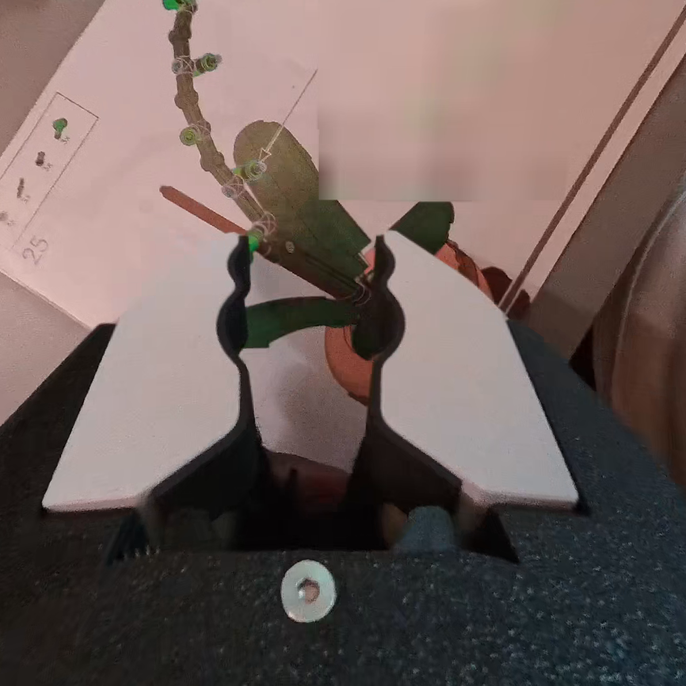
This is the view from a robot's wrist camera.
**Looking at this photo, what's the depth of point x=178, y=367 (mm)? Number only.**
83

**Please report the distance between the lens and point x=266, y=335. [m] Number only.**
0.151

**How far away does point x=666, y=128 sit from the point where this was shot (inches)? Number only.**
5.8

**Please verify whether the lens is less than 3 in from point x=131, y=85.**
no

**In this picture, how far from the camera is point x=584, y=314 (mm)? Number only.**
153

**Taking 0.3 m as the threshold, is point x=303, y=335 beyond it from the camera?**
no

